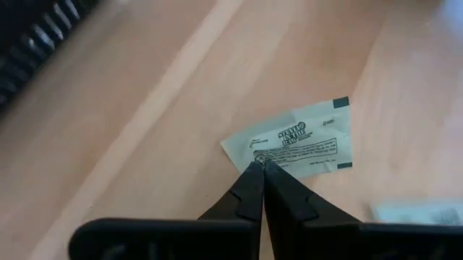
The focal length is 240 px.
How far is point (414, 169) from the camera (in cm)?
11.3
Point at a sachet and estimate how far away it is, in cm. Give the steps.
Position in the image: (296, 145)
Edges: (230, 159), (350, 131)
Size in pixels = √((350 − 230)² + (159 − 131)²) = 123 px
True size ≈ 6.2 cm
Depth = focal length × true size / size in pixels = 240 × 6.2 / 123 = 12.1 cm
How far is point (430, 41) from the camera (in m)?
0.135
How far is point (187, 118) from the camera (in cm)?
11.8
